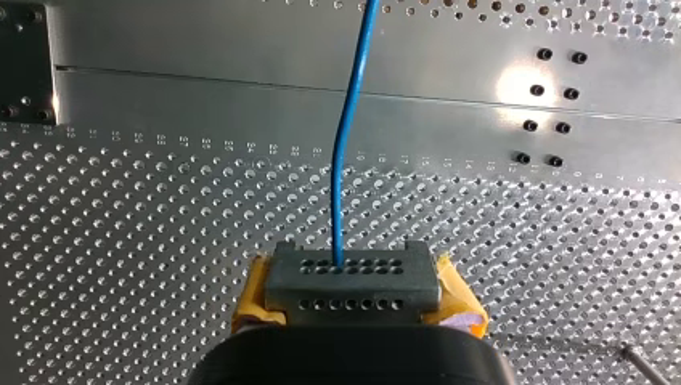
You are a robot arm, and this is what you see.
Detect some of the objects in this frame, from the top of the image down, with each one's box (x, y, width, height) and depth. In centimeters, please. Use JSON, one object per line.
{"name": "black metal plate", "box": [0, 2, 56, 123], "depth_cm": 41.2}
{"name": "black screw", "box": [26, 11, 17, 13], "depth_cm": 39.7}
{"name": "black screw", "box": [572, 51, 16, 13], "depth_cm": 40.9}
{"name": "black screw", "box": [0, 104, 19, 13], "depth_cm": 41.9}

